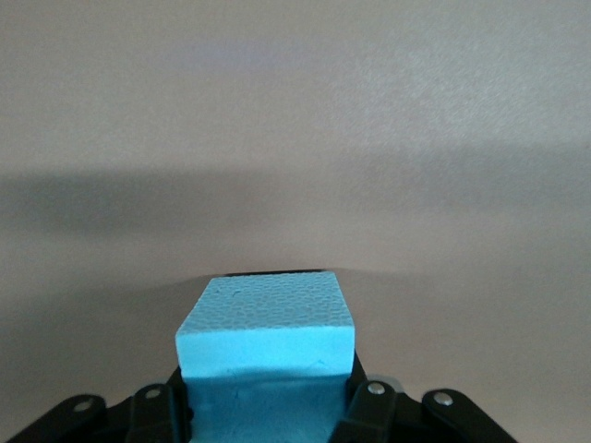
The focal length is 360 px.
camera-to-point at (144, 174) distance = 7 inches
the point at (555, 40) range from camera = 6 inches
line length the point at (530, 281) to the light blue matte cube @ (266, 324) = 6 inches
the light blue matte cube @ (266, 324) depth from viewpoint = 5 inches
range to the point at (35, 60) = 6 inches
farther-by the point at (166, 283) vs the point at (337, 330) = 2 inches
